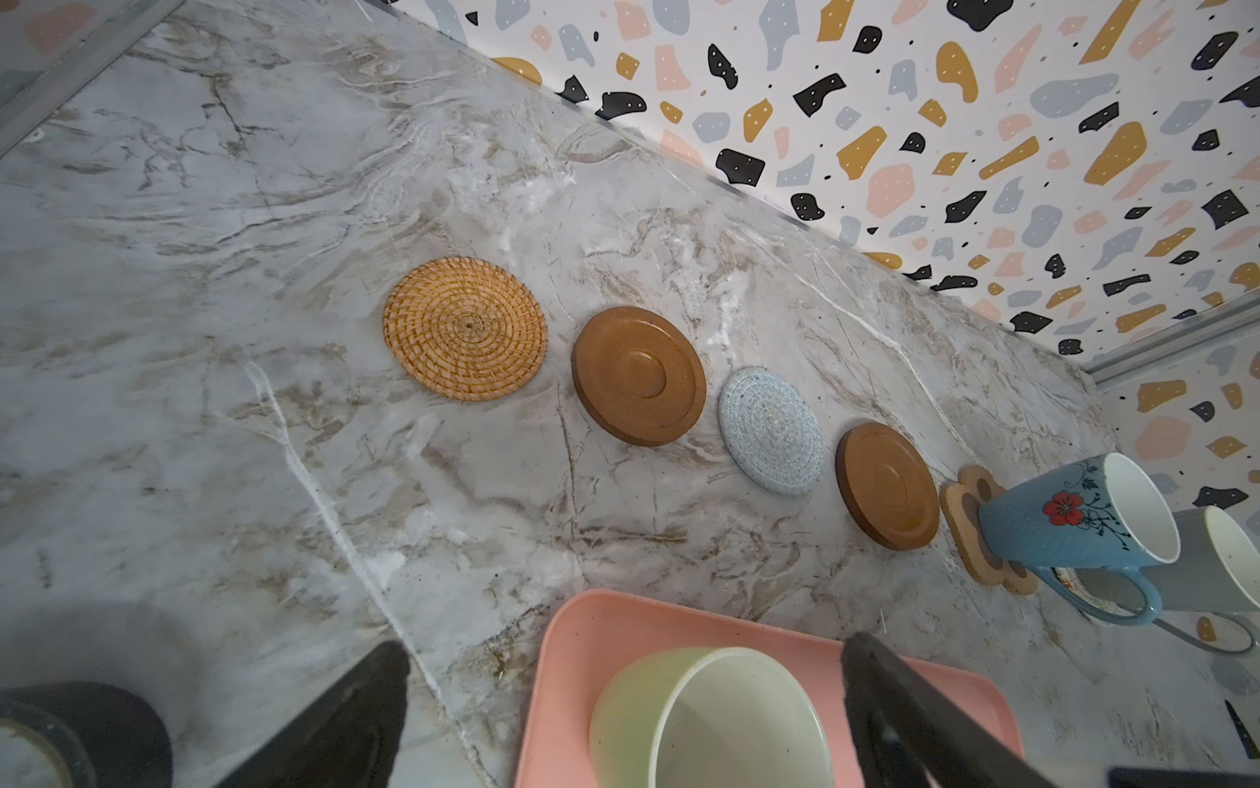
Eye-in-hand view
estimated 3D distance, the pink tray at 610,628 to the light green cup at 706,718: 68 mm
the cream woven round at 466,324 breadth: 107 mm
